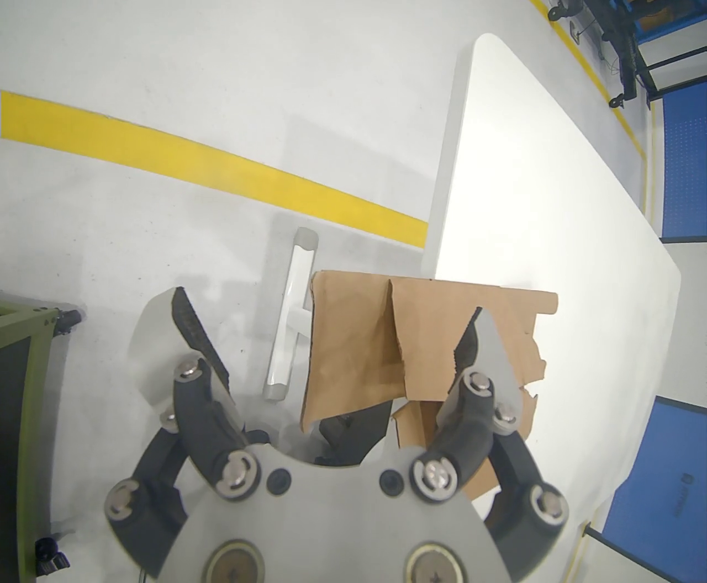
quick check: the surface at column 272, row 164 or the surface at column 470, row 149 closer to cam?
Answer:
surface at column 470, row 149
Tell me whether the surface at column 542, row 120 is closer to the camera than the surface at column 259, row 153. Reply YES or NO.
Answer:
YES
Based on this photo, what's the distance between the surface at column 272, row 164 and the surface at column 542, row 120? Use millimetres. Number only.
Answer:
644
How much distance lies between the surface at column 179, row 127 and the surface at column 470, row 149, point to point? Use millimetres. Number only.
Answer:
704
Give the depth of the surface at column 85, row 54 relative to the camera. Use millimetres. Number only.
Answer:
503
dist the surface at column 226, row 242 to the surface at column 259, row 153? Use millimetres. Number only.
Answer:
258
